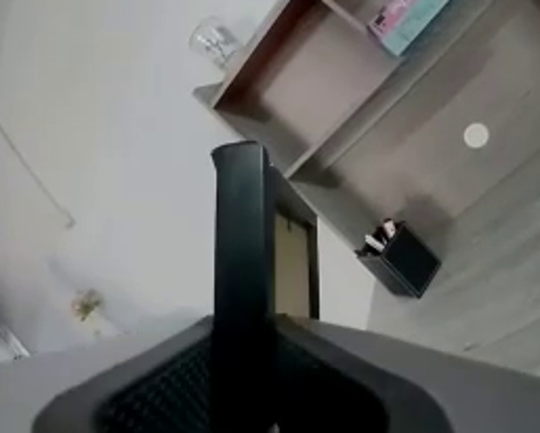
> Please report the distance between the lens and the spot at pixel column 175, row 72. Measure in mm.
767
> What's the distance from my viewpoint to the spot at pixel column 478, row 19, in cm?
46.7
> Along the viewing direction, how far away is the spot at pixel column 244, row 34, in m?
0.655
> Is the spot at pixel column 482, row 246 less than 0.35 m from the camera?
No.
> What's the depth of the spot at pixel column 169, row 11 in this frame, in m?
0.692
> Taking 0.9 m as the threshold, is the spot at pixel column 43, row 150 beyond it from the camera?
Yes.
